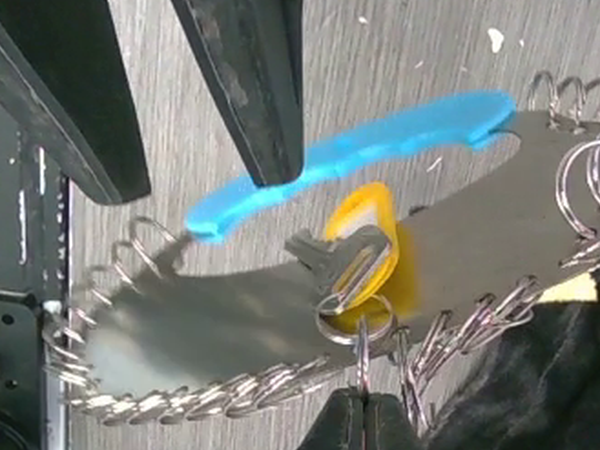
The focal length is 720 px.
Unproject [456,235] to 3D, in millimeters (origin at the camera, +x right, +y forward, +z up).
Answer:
(36, 162, -3)

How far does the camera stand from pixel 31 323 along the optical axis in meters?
0.391

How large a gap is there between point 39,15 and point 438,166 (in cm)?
27.5

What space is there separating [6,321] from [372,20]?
0.796ft

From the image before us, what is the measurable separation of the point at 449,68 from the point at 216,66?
264 millimetres

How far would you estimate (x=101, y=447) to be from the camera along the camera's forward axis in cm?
42.2

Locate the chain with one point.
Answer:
(166,399)

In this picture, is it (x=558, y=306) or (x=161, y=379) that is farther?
(x=558, y=306)

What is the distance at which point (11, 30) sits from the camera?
0.101 metres

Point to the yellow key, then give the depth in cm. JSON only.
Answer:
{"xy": [369, 221], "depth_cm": 17.4}

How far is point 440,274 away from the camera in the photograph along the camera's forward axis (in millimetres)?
156

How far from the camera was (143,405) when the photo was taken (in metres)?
0.172

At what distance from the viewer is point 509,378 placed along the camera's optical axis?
15.14 inches

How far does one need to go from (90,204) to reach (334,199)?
12.1cm

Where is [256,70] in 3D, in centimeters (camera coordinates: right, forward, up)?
(-0.6, 10.1, 2.0)

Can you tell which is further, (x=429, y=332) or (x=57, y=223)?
(x=57, y=223)

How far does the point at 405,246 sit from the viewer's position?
0.539ft

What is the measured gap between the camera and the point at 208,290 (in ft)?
0.624

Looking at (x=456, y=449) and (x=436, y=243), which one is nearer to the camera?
(x=436, y=243)

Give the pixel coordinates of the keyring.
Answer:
(354,317)
